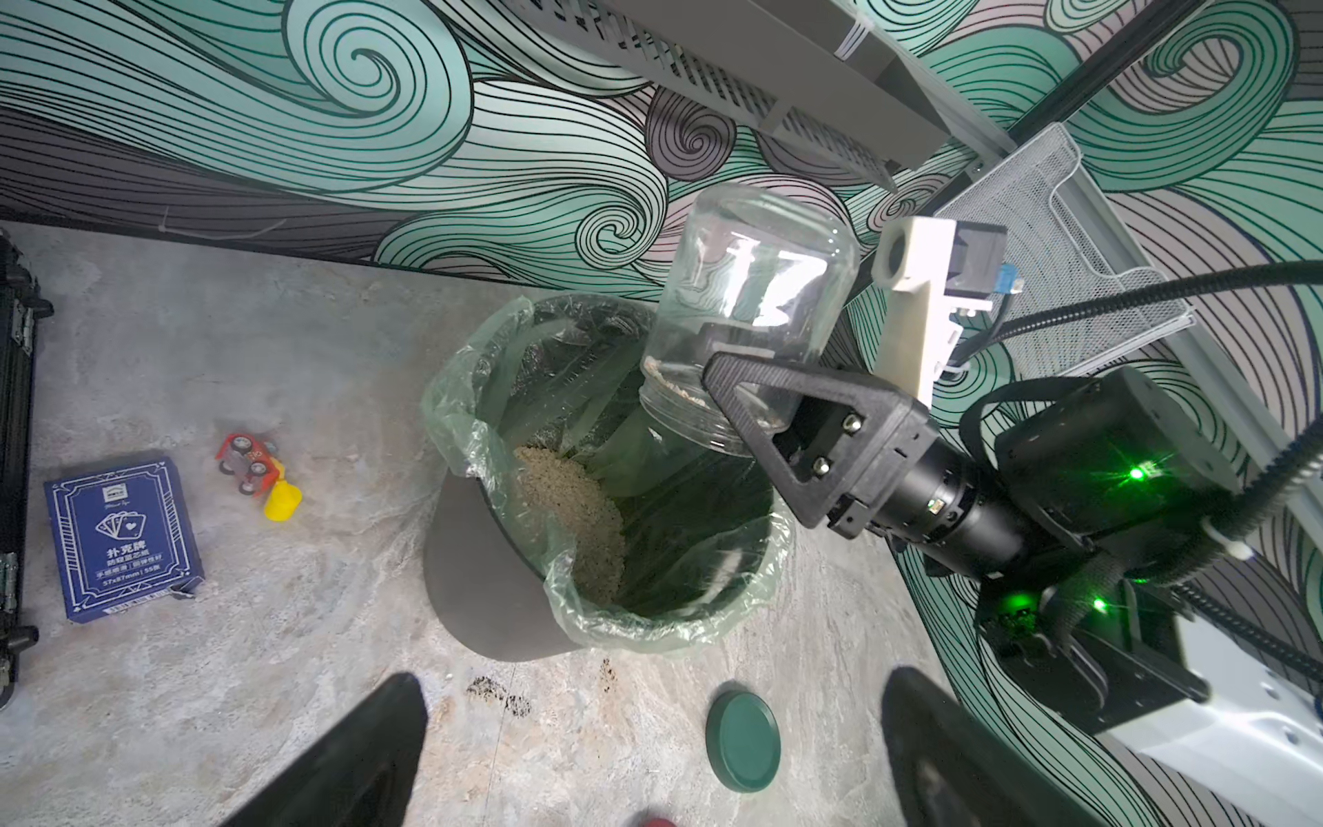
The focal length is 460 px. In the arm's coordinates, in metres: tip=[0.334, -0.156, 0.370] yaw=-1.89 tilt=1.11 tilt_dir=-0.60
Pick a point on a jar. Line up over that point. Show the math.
Jar: pixel (765, 265)
Spot straight below the gripper: (428, 726)
Error right in the image ≈ 0.054 m
Error up in the image ≈ 0.151 m
Image right, in the arm's axes = (cos(yaw), sin(yaw)) = (cos(-1.89), sin(-1.89)) = (-0.314, -0.949)
Image up, in the arm's axes = (-sin(yaw), cos(yaw)) = (0.949, -0.314)
Move = error right × image right + error up × image up = 0.054 × (-0.314, -0.949) + 0.151 × (0.949, -0.314) = (0.126, -0.099) m
Target = tip + move = (0.334, -0.156) + (0.126, -0.099) = (0.460, -0.255) m
Distance to move = √(0.126² + (-0.099)²) = 0.160 m
Lined up already (within 0.02 m)? 0.160 ≥ 0.02, so no
